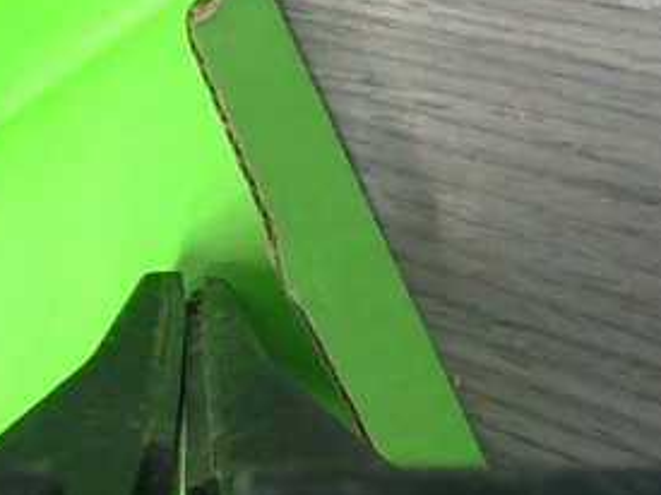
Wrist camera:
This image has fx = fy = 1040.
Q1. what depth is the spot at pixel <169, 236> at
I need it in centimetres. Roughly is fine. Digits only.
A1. 14

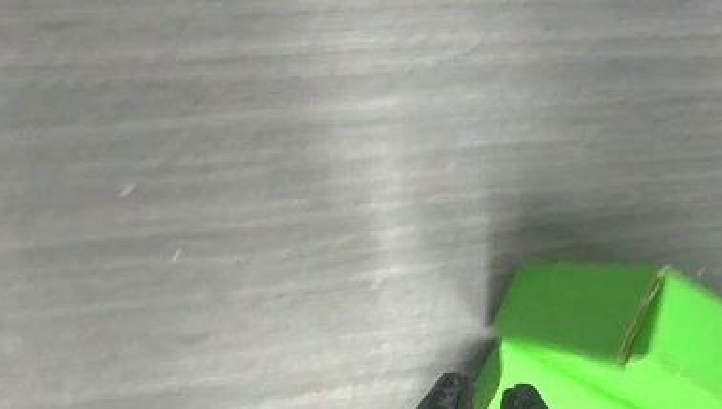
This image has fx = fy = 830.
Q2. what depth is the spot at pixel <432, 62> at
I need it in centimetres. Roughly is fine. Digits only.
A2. 25

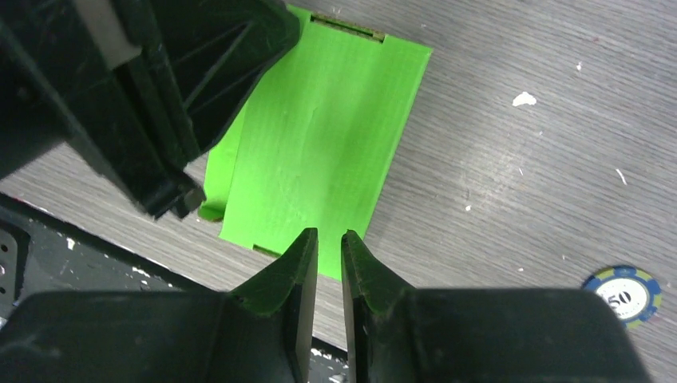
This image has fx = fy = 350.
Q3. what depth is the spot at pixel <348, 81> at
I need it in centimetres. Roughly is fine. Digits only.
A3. 16

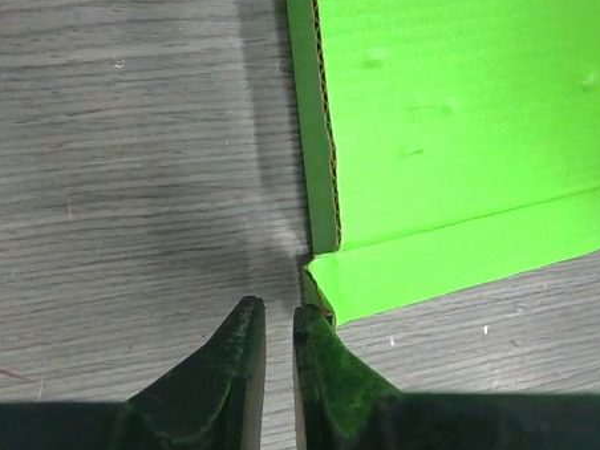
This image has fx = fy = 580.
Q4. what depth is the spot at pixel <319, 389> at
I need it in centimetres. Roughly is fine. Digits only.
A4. 8

